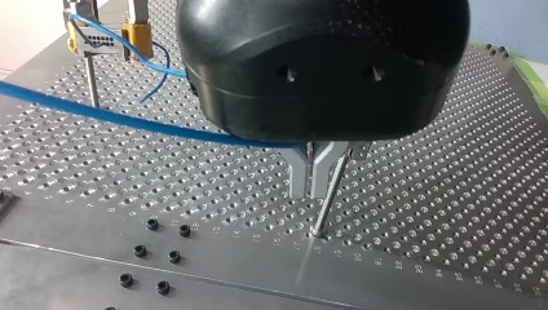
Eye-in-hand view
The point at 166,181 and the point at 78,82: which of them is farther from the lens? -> the point at 78,82
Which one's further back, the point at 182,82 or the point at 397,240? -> the point at 182,82
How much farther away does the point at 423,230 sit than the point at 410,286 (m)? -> 0.055 metres
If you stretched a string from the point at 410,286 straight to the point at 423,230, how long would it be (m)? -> 0.077 metres
